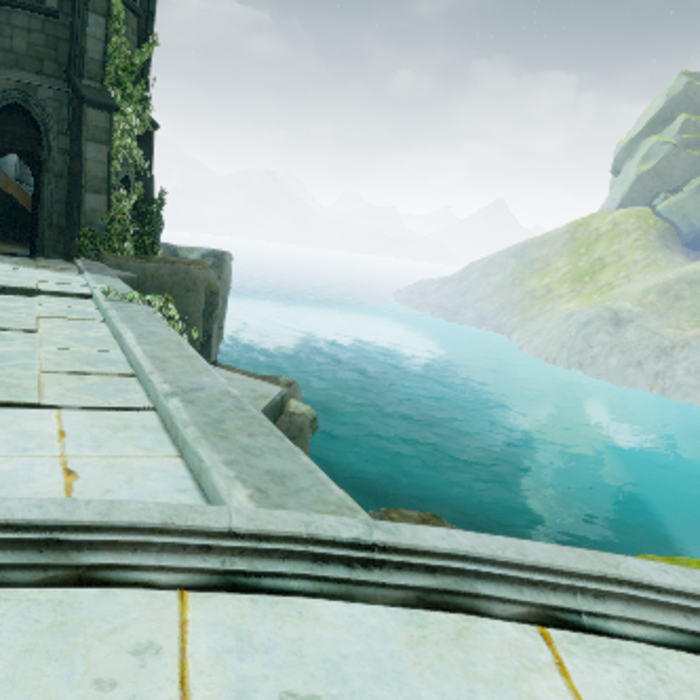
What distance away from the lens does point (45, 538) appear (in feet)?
8.61

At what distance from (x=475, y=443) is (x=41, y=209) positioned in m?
30.3

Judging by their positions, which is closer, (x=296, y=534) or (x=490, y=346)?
(x=296, y=534)

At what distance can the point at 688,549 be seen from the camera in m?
30.2

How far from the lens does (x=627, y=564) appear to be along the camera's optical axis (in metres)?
3.24

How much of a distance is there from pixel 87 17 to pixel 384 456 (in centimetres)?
2958

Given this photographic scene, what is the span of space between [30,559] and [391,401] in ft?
153

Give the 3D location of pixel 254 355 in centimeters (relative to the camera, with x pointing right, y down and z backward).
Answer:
(-936, 53, -6386)

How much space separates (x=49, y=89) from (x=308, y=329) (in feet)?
176

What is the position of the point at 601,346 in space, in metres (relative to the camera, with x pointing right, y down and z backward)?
(15.50, -0.19, -44.24)

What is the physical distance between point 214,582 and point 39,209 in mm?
15484

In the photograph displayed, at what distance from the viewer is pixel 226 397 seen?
17.0 feet

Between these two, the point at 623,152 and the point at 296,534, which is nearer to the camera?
the point at 296,534

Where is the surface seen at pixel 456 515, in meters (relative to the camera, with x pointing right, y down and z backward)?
(5.18, 8.32, -34.73)

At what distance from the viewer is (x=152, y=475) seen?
401cm

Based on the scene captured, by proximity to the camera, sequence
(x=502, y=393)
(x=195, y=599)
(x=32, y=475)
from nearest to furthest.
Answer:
(x=195, y=599)
(x=32, y=475)
(x=502, y=393)

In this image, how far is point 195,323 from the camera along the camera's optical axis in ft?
54.6

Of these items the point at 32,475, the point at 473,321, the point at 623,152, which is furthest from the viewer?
the point at 623,152

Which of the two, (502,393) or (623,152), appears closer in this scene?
(502,393)

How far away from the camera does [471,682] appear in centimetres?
246

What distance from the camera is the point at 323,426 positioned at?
131ft

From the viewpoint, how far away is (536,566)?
308cm

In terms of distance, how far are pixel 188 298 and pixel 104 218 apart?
2.89m
